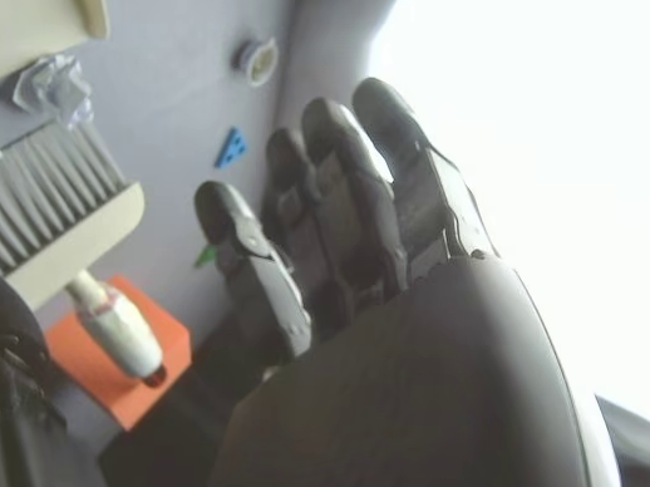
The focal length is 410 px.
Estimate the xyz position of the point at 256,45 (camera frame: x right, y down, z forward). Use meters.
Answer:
(-0.069, -0.198, 0.425)

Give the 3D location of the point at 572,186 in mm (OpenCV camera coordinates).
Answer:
(296, -68, 499)

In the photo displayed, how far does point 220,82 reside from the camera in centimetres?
41.5

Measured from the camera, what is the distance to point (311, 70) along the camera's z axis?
52.4 centimetres

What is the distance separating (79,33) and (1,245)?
0.465 feet

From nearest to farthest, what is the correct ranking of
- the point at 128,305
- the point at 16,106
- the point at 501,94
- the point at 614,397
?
the point at 16,106 → the point at 128,305 → the point at 501,94 → the point at 614,397

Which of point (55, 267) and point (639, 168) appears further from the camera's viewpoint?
point (639, 168)

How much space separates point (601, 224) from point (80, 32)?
22.29 inches

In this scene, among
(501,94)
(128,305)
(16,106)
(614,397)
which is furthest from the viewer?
(614,397)

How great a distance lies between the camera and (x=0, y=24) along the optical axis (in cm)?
21.4

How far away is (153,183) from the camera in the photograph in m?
0.409

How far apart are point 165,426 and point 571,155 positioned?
851 mm

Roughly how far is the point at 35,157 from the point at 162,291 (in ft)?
1.026

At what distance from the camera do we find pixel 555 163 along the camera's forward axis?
0.490 m

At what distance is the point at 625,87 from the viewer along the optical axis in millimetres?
392

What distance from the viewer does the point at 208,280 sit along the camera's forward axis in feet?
2.245

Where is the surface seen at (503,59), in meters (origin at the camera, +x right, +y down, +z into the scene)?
(0.183, -0.188, 0.433)

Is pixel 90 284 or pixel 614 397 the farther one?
pixel 614 397

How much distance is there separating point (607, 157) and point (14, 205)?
0.543 metres

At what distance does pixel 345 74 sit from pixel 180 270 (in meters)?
0.336

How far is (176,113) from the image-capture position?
38.3 centimetres

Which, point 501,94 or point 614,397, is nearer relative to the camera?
point 501,94

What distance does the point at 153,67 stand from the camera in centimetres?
32.8
